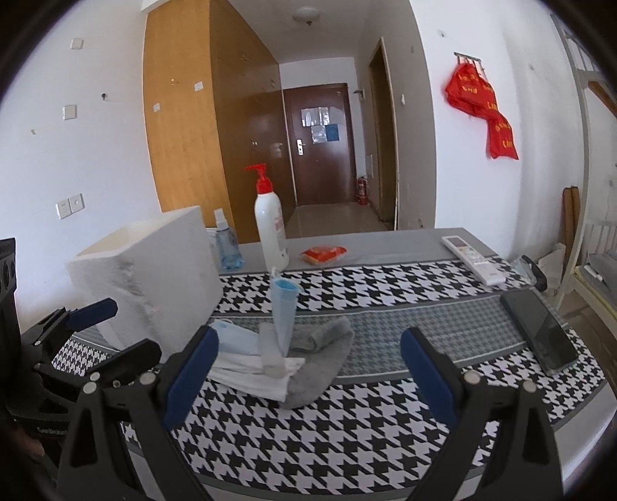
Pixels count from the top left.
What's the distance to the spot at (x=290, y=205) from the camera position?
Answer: 342.0 centimeters
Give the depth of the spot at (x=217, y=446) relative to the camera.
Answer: 15.5 centimeters
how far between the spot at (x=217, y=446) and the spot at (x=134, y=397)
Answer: 16.5 centimeters
